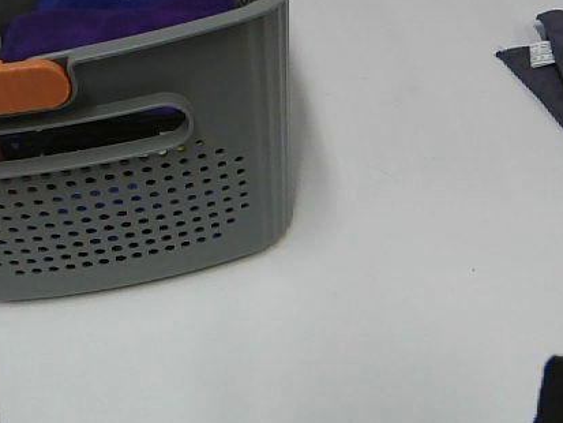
Which of the spot at pixel (269, 358) and the spot at pixel (210, 26) is at the front, depth-wise?
(A) the spot at pixel (210, 26) (B) the spot at pixel (269, 358)
Answer: A
Tell me by how much the spot at pixel (322, 161) is farther from the camera than the spot at pixel (425, 388).
(A) 21.6 cm (B) 11.4 cm
Answer: B
Compute the norm of the vector from the spot at pixel (269, 358) to the spot at pixel (196, 113).
(A) 21.4 cm (B) 14.7 cm (C) 6.9 cm (D) 10.1 cm
Answer: B
Could you check if the spot at pixel (62, 351) is closer to the camera than 82 cm?
(A) Yes (B) No
Answer: A
Please report the distance between the lens and the spot at pixel (196, 113).
(A) 54.0 cm (B) 31.3 cm
Answer: B
